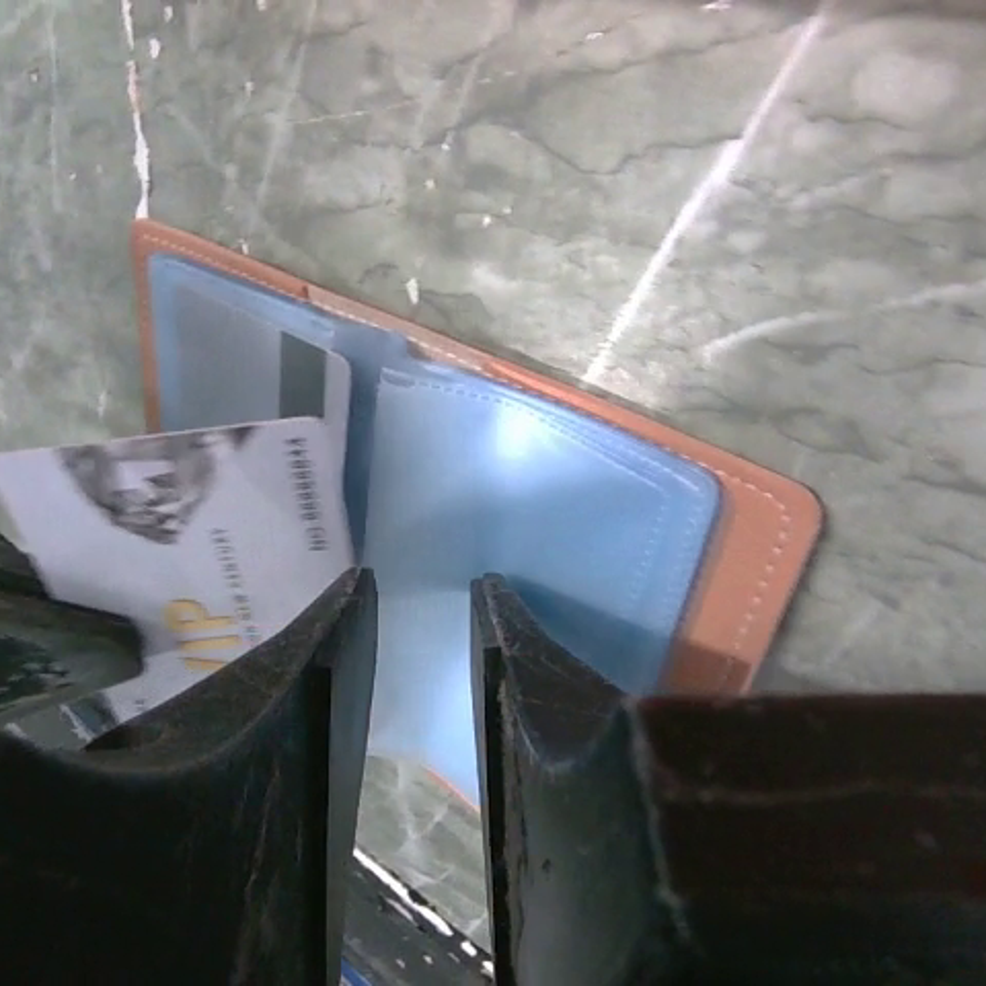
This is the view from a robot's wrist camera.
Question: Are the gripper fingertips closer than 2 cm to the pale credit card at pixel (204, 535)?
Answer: Nope.

